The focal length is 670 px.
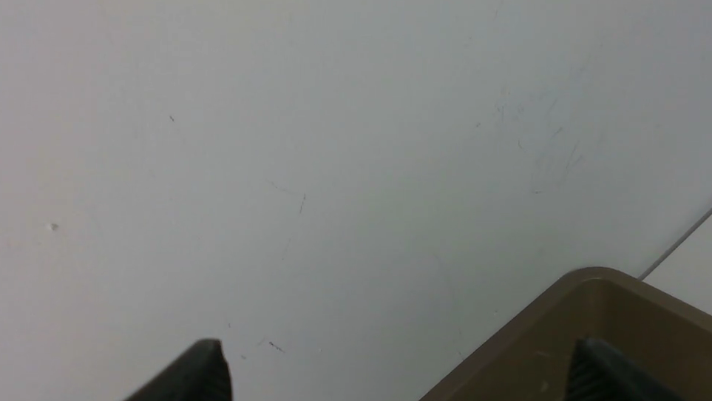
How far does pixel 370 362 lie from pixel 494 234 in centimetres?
11.4

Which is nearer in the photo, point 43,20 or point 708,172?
point 43,20

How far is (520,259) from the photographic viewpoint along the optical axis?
0.455 metres

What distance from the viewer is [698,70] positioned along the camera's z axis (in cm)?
51.8

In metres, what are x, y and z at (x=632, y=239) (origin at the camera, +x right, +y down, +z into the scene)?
(0.232, 0.033, 0.551)

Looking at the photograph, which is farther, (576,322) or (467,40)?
(576,322)

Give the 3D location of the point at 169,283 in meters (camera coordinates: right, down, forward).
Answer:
(-0.082, 0.037, 0.298)

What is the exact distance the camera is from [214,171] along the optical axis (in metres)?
0.294

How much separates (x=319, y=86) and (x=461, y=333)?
214 mm

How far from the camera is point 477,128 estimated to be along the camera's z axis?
0.383 metres

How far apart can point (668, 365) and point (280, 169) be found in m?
0.371

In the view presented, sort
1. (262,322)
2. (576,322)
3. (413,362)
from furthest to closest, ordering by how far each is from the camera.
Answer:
(576,322) → (413,362) → (262,322)

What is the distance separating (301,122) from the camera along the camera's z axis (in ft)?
1.024

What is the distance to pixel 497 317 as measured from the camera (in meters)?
0.466

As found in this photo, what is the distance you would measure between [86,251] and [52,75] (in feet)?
0.227

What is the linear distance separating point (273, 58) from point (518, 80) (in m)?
0.162

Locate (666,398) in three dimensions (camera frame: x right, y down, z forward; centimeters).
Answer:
(4.3, 2.8, 9.1)

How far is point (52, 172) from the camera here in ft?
0.850

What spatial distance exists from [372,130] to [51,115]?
146 mm

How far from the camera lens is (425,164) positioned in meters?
0.366

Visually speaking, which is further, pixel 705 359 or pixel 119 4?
pixel 705 359

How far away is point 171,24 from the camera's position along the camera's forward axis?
270mm

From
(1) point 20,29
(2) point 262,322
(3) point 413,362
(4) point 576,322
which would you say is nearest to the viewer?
(1) point 20,29
